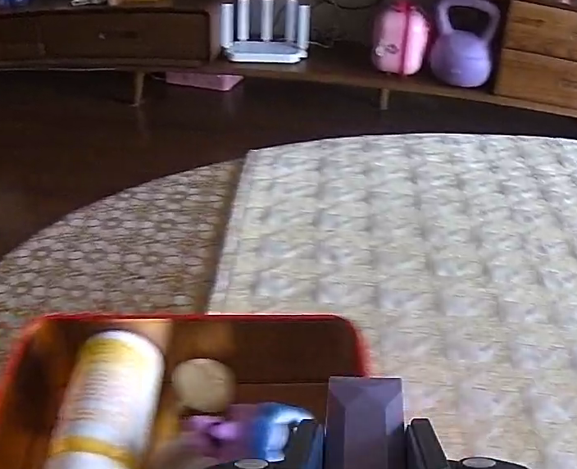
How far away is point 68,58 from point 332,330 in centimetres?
182.5

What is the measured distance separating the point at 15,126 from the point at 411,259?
1762 mm

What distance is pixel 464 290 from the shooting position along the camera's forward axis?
43.5 centimetres

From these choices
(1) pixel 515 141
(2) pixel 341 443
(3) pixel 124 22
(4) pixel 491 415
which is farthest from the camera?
(3) pixel 124 22

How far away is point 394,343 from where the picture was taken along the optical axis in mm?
390

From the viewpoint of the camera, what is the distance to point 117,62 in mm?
1847

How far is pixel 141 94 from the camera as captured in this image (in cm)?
203.3

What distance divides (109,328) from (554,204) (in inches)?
16.63

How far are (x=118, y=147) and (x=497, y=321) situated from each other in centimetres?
150.2

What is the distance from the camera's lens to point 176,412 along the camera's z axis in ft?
1.07

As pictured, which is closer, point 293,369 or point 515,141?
point 293,369

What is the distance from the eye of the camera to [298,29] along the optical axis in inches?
72.45

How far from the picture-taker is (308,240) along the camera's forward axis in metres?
0.49

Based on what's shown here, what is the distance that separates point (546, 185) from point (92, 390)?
47.1 centimetres

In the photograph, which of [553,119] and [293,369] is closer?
[293,369]

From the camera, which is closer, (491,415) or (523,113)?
(491,415)

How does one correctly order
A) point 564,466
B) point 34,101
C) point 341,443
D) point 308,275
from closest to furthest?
point 341,443
point 564,466
point 308,275
point 34,101

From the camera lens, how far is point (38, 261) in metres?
0.47

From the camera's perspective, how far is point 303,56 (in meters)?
1.88

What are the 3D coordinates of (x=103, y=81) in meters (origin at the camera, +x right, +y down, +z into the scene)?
(-0.680, -0.560, 2.129)

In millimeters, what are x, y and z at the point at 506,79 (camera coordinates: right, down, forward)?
(613, -455, 1645)

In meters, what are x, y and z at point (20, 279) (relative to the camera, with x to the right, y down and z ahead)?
(-0.210, 0.031, 0.448)

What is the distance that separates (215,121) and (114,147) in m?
0.33
